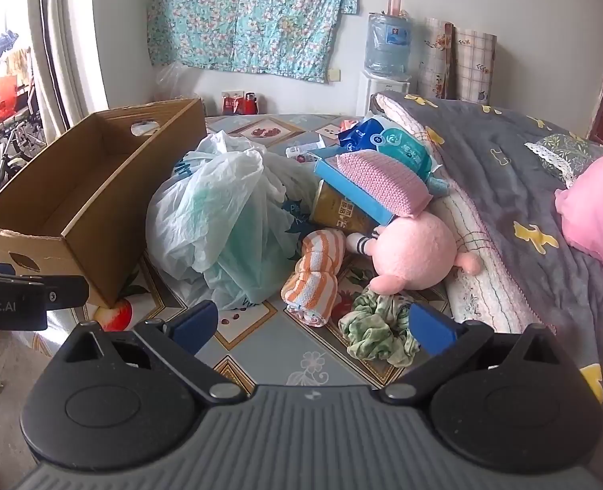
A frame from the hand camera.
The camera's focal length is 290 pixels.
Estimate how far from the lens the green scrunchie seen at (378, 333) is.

24.2 cm.

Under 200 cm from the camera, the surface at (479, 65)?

Yep.

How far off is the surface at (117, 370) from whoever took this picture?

5.7 cm.

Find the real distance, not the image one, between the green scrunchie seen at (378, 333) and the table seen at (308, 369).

7.2 cm.

